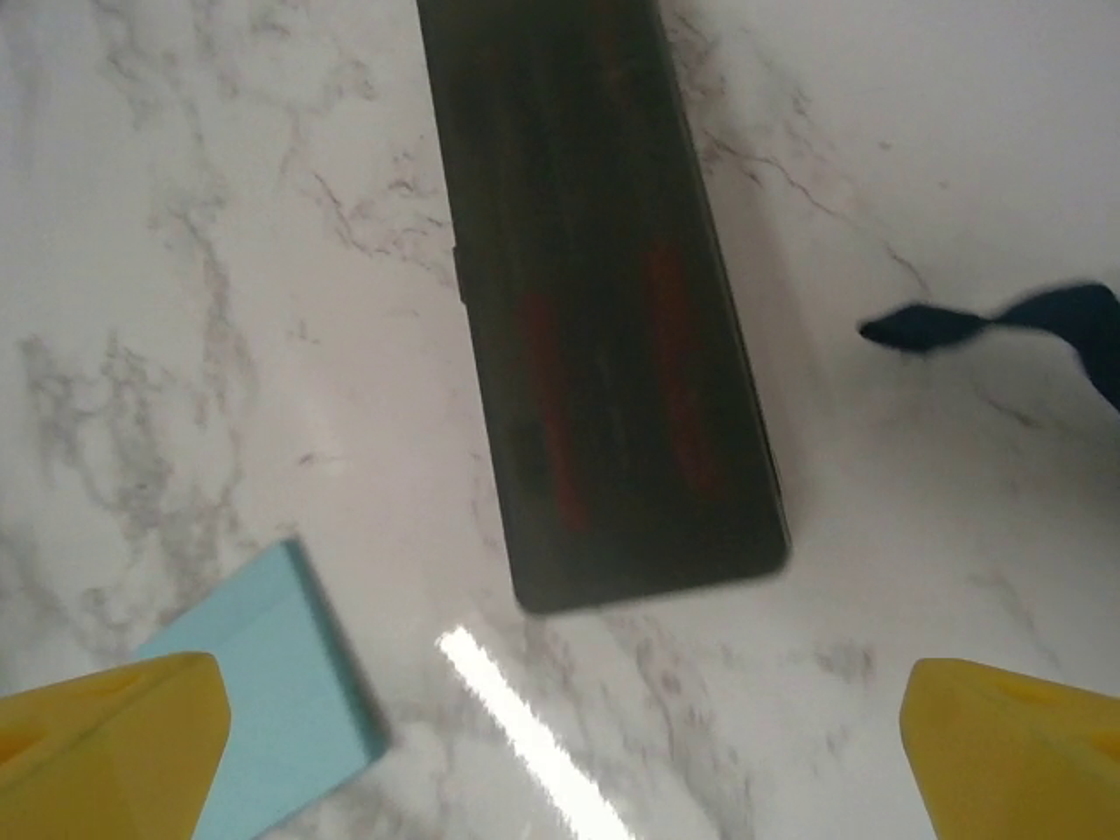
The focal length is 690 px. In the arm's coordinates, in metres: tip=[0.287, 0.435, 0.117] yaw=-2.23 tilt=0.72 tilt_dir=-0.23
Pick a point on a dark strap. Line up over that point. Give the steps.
Dark strap: pixel (923, 322)
Spot straight below the gripper: (690, 615)
Offset right in the image: about 0.060 m
Offset up in the image: about 0.071 m
Image right, in the arm's axes = (cos(yaw), sin(yaw)) = (cos(-2.23), sin(-2.23)) = (-0.612, -0.790)
Image up, in the arm's axes = (-sin(yaw), cos(yaw)) = (0.790, -0.612)
Move = offset right * image right + offset up * image up = 0.060 * (-0.612, -0.790) + 0.071 * (0.790, -0.612) = (0.019, -0.091) m
Goal = tip + move = (0.287, 0.435) + (0.019, -0.091) = (0.306, 0.344) m
Distance to move = sqrt(0.019^2 + (-0.091)^2) = 0.093 m
Lined up already (within 0.02 m)? 0.093 >= 0.02, so no
